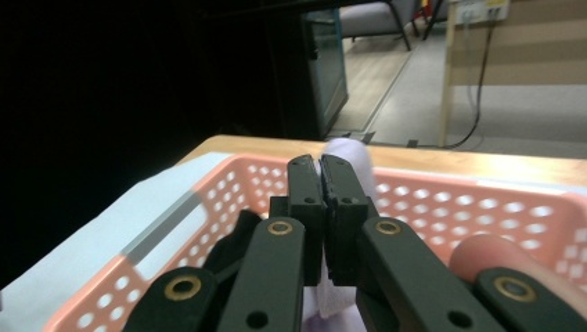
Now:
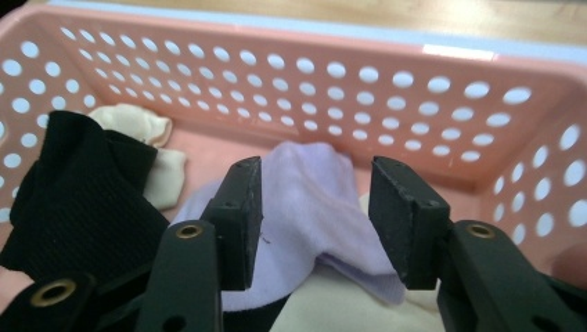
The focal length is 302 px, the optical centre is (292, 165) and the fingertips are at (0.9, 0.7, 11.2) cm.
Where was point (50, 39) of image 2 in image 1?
[240, 171]
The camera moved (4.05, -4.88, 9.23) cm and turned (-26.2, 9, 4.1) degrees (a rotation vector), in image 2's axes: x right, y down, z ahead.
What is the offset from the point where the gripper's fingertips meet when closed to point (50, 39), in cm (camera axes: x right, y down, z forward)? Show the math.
Same point in image 1: (240, 171)
Lens distortion: small
Without the rotation = (240, 171) rotated by (26.2, -9, -4.1) degrees = (176, 27)
Disparity in x = 176 - 50 = 126 px
Pixels from centre = 176 - 292 = -116 px
Depth = (focal length * move right - pixels from centre * move ahead) / disparity = (302 * 4.05 - (-116) * 9.23) / 126 = (1223.1 - (-1070.68)) / 126 = 2293.78 / 126 = 18.2 cm
Right of the camera: about -14.8 cm
Down from the camera: about -7.7 cm
Offset = (right, down, depth) - fingertips = (-14.8, -7.7, 18.2) - (0.9, 0.7, 11.2) = (-15.7, -8.4, 7.0) cm
Between the fingers? no
